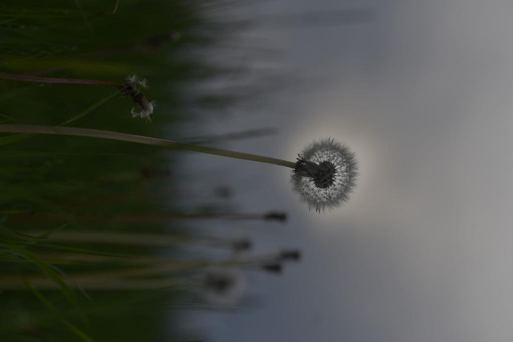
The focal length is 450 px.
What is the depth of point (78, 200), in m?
0.371
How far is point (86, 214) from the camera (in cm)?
37.0
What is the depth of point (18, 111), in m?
0.328
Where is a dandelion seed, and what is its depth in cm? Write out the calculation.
Pixel: (325, 175)
Edges: (314, 207), (336, 141)
Span in the image = √((336 − 314)² + (207 − 141)²) = 70 px
Physical span ≈ 4.2 cm
Depth = focal length × physical span ÷ span in the image = 450 × 4.2 ÷ 70 = 27.0 cm
